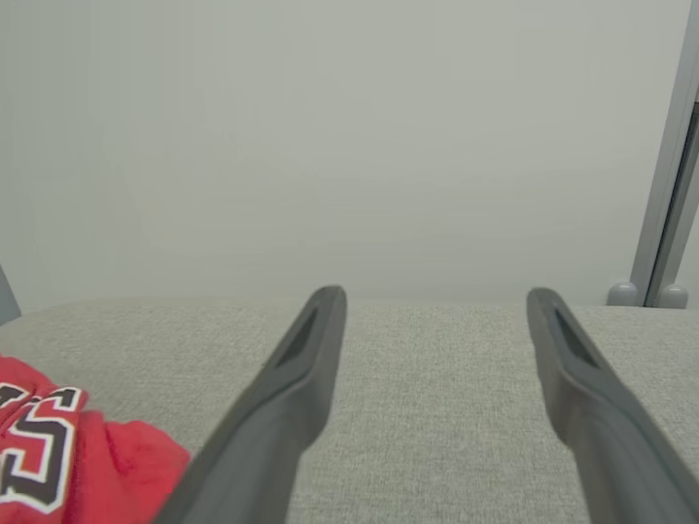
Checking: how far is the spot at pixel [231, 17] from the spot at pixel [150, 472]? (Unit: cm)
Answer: About 51.7 cm.
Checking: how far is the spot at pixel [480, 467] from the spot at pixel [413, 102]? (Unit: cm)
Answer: About 45.0 cm.
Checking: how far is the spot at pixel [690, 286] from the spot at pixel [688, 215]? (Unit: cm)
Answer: About 10.8 cm.
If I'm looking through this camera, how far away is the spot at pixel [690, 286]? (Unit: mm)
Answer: Estimated at 577 mm.
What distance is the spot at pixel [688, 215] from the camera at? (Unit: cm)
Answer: Looks like 53.9 cm.
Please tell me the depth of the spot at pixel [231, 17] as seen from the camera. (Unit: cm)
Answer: 57.3 cm, roughly.
